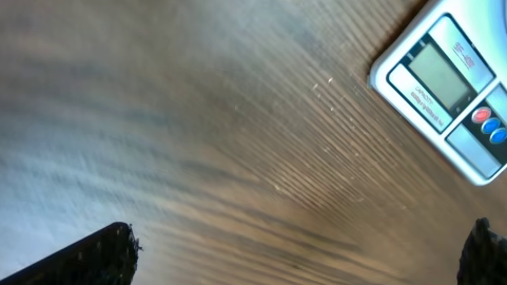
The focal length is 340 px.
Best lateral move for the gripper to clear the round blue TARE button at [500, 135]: left.
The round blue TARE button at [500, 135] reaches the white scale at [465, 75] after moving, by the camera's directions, 42 mm left, 42 mm up and 32 mm back.
